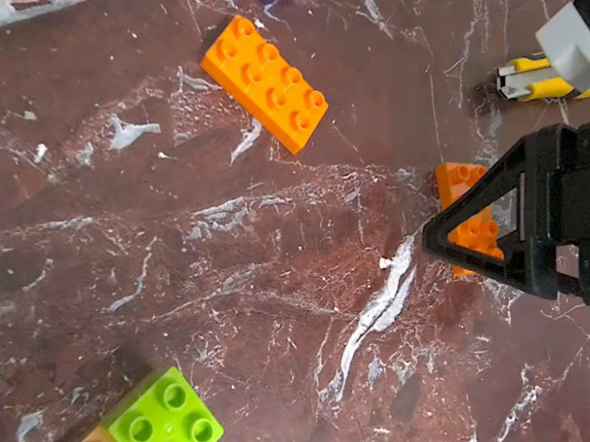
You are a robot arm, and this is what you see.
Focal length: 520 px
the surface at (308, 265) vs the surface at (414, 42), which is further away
surface at (414, 42)
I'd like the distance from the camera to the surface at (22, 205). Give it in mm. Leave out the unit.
204
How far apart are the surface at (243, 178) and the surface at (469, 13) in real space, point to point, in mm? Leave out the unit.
228
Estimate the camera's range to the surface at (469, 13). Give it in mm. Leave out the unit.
391
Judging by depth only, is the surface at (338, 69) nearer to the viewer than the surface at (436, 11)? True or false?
True
